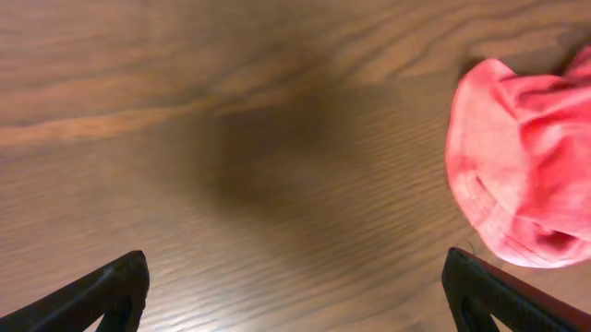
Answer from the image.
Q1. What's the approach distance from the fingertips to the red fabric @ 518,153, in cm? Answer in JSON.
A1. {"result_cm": 15.7}

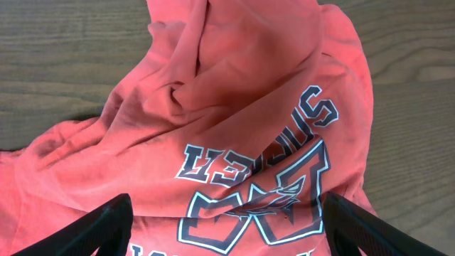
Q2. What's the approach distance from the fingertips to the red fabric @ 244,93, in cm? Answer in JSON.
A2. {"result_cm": 13.7}

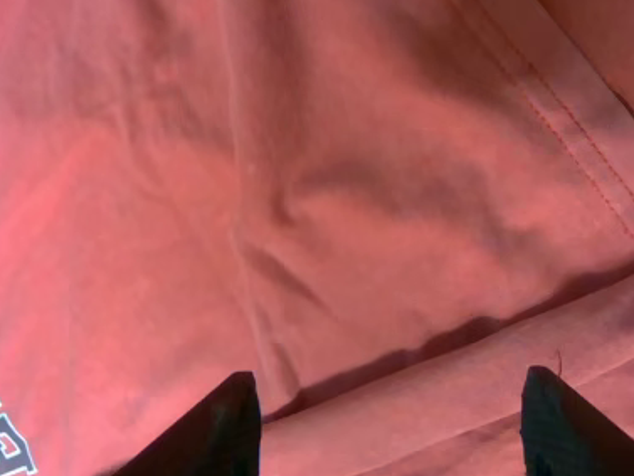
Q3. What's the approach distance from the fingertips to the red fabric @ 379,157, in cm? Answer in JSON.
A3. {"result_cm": 9.7}

